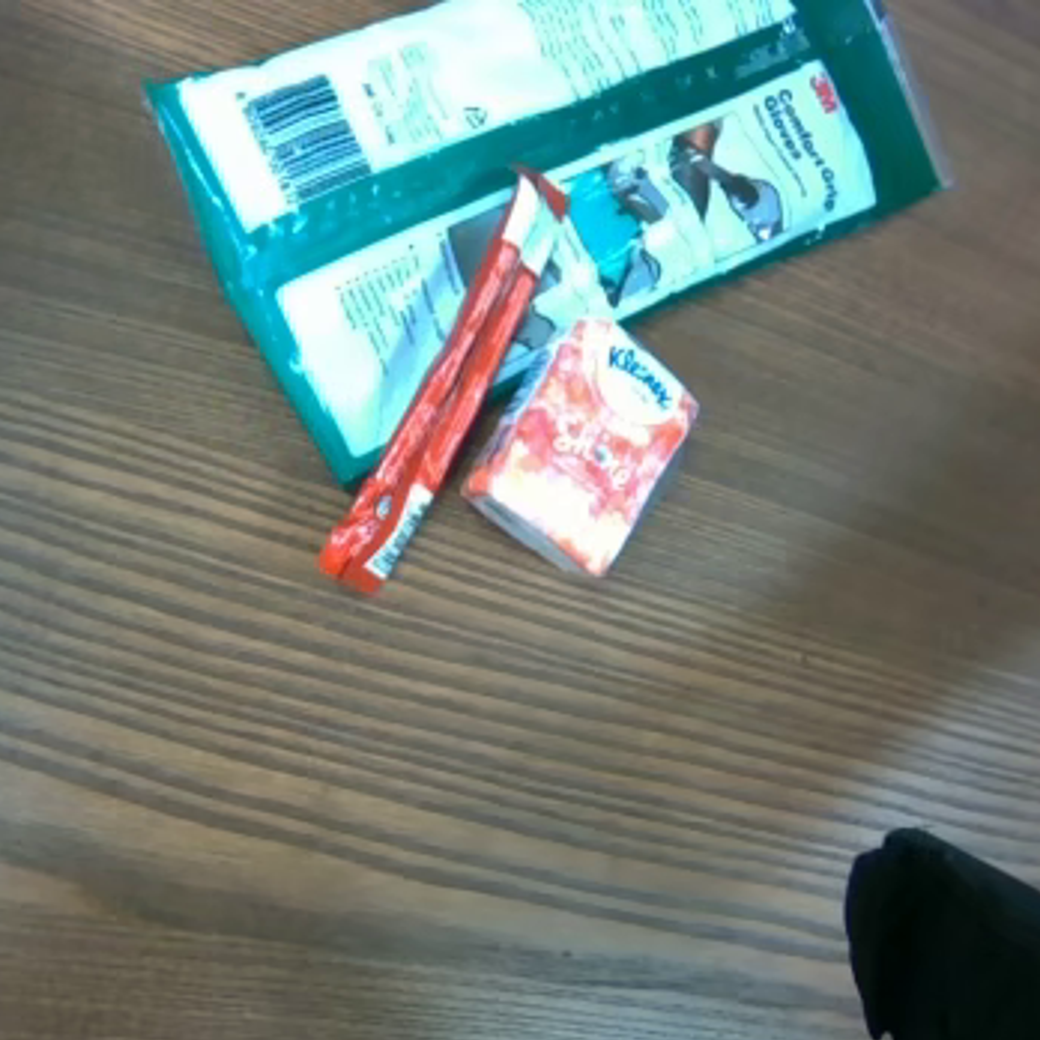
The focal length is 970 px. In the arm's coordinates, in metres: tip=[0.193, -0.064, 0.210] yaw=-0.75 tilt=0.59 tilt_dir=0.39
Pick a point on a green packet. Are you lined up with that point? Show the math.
Green packet: at (718, 118)
Spot straight below the gripper: (211, 691)
Gap right in the image ≈ 0.179 m
Gap up in the image ≈ 0.212 m
Image right, in the arm's axes = (cos(yaw), sin(yaw)) = (cos(-0.75), sin(-0.75)) = (0.732, -0.682)
Image up, in the arm's axes = (-sin(yaw), cos(yaw)) = (0.682, 0.732)
Move = gap right × image right + gap up × image up = 0.179 × (0.732, -0.682) + 0.212 × (0.682, 0.732) = (0.276, 0.033) m
New position = tip + move = (0.193, -0.064) + (0.276, 0.033) = (0.469, -0.031) m
Distance to move = √(0.276² + 0.033²) = 0.278 m
Lined up (within 0.02 m)? 0.278 ≥ 0.02, so no
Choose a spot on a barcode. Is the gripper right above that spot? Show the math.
Barcode: at (306, 138)
Spot straight below the gripper: (211, 691)
Gap right in the image ≈ 0.023 m
Gap up in the image ≈ 0.179 m
Image right, in the arm's axes = (cos(yaw), sin(yaw)) = (cos(-0.75), sin(-0.75)) = (0.732, -0.682)
Image up, in the arm's axes = (-sin(yaw), cos(yaw)) = (0.682, 0.732)
Move = gap right × image right + gap up × image up = 0.023 × (0.732, -0.682) + 0.179 × (0.682, 0.732) = (0.139, 0.115) m
New position = tip + move = (0.193, -0.064) + (0.139, 0.115) = (0.332, 0.051) m
Distance to move = √(0.139² + 0.115²) = 0.180 m
Lined up (within 0.02 m)? 0.180 ≥ 0.02, so no
